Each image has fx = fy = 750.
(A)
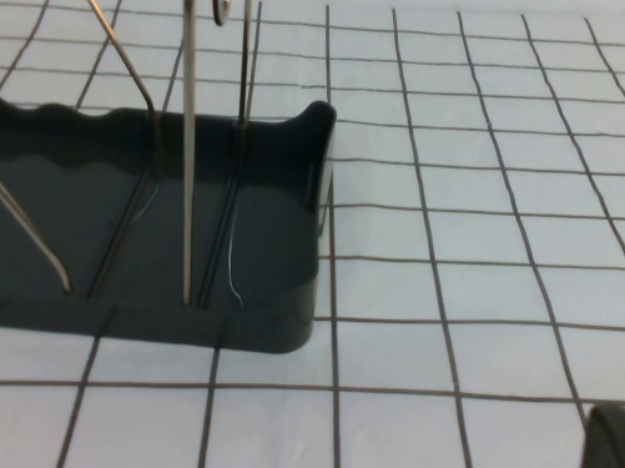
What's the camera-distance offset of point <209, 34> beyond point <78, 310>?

22.0 centimeters

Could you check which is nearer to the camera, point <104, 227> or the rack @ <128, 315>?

The rack @ <128, 315>

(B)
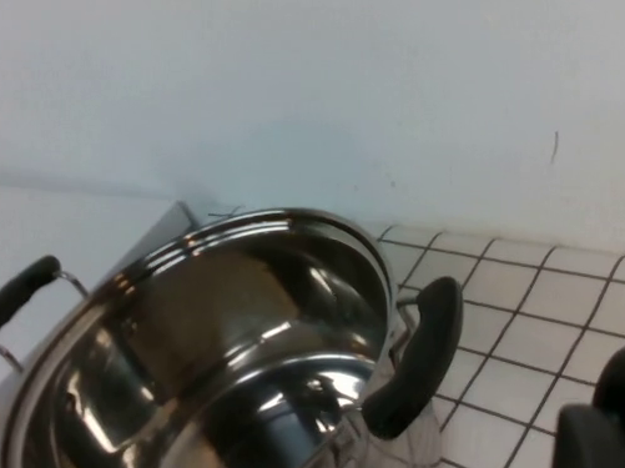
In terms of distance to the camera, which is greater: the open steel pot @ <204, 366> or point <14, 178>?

Point <14, 178>

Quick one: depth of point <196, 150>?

75.2 centimeters

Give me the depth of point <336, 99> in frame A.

47.1 centimeters

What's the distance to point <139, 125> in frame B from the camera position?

78.0 centimeters

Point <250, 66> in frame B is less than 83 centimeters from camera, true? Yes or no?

Yes

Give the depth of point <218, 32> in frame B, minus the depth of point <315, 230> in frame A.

23.8 centimeters

